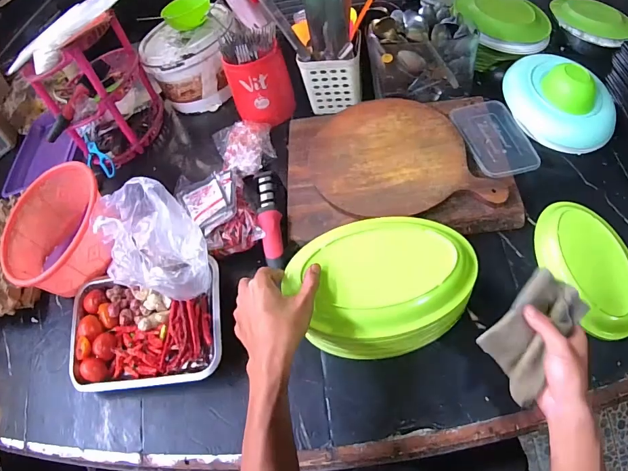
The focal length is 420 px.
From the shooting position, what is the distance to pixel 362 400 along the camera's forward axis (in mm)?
524

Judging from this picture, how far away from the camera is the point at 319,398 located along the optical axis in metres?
0.54

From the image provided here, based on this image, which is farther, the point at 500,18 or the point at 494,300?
the point at 500,18

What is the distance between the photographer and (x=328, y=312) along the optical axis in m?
0.49

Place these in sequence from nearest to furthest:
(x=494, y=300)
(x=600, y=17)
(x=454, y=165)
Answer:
1. (x=494, y=300)
2. (x=454, y=165)
3. (x=600, y=17)

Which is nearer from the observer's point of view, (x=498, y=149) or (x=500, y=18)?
(x=498, y=149)

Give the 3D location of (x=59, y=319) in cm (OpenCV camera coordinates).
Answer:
(-50.2, 15.8, 68.6)

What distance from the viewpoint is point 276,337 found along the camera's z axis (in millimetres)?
421

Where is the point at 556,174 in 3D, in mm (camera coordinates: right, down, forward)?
(425, -110, 641)

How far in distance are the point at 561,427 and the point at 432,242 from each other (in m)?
0.27

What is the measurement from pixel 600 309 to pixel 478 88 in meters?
0.53

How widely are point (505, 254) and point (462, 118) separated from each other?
0.26 meters

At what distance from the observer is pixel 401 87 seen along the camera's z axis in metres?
0.75

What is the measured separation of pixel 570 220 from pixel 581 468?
0.38 meters

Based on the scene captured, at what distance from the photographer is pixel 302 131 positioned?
2.431ft

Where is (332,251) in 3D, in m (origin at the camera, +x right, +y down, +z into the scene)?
(0.023, 0.020, 0.520)

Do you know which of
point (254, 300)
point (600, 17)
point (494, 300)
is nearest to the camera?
point (254, 300)

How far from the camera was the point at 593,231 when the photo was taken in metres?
0.54

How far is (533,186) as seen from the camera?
640 mm

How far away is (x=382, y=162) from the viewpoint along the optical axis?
0.66 metres

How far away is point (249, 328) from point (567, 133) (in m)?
0.62

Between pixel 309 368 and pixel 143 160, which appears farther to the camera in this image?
pixel 143 160

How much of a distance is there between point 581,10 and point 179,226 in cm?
97.9
